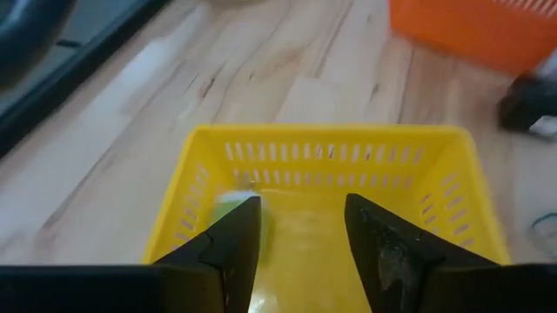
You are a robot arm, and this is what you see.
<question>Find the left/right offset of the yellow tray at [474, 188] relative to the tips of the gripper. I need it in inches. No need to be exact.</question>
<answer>right by 3 in</answer>
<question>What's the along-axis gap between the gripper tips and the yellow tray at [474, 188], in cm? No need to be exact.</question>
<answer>2 cm</answer>
